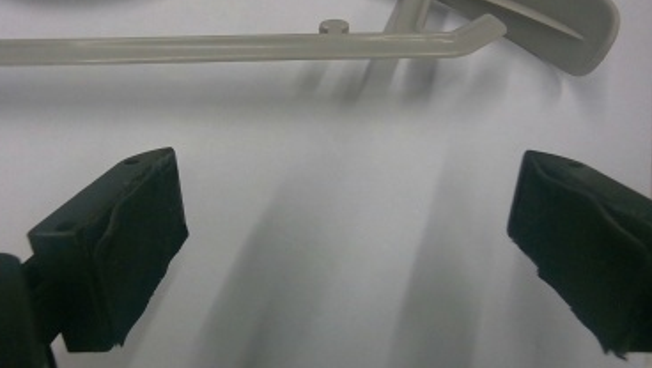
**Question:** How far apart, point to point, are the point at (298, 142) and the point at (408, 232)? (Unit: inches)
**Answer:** Around 2.0 inches

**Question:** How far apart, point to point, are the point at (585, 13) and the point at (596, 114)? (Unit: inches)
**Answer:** Around 1.6 inches

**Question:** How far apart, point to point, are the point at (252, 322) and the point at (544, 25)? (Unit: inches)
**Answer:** Around 6.3 inches

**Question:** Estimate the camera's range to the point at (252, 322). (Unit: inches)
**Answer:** Around 4.4 inches

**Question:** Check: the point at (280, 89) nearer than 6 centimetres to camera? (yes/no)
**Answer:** No

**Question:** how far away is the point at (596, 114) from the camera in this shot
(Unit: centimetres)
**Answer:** Around 15.0 centimetres

